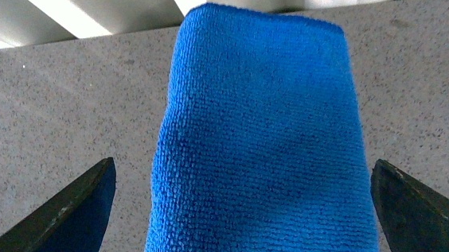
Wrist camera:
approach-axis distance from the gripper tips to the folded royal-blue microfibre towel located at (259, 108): 56 mm
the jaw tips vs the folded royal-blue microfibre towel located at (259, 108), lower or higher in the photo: lower
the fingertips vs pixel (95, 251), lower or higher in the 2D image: higher
